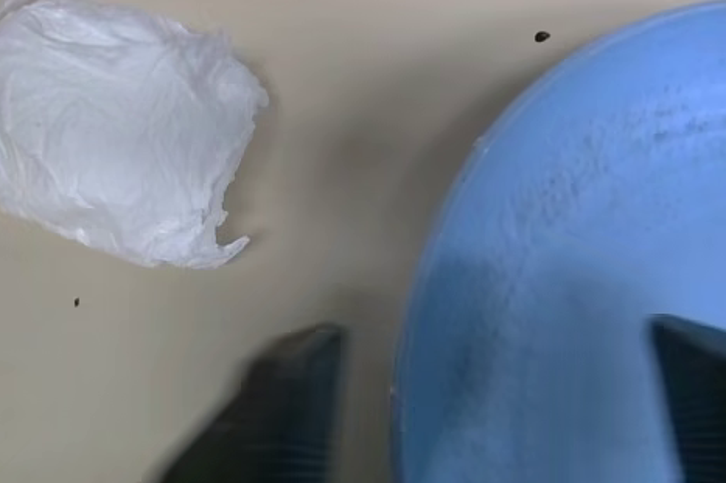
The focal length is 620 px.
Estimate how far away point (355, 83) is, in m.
0.158
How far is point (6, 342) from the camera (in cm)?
13.0
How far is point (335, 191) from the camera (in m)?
0.146
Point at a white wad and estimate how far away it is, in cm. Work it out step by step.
Pixel: (97, 123)
Edges: (77, 241), (146, 14)
Apparent size = sqrt((146 - 77)^2 + (241 - 14)^2) = 237 px
Actual size: about 5.0 cm
Distance from the camera = focal length * actual size / apparent size = 620 * 5.0 / 237 = 13.1 cm
